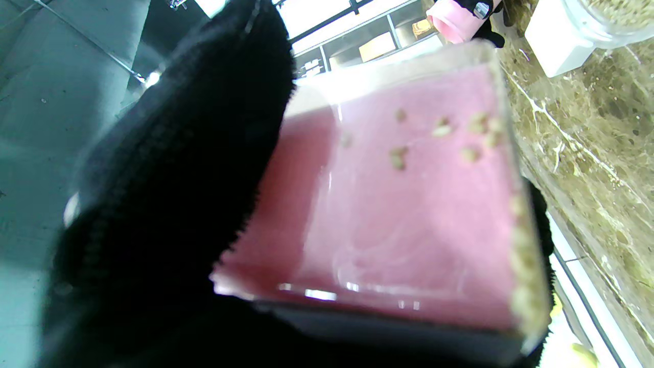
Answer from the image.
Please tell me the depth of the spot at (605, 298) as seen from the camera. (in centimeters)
The spot at (605, 298) sits about 38.3 centimeters away.
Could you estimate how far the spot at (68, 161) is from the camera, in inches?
Its depth is about 67.3 inches.
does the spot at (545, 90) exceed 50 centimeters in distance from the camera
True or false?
false
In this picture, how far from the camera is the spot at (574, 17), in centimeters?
Close to 13.7 centimeters.
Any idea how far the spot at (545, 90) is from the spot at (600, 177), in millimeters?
It comes to 115 millimeters.
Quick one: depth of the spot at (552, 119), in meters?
Close to 0.340 meters.
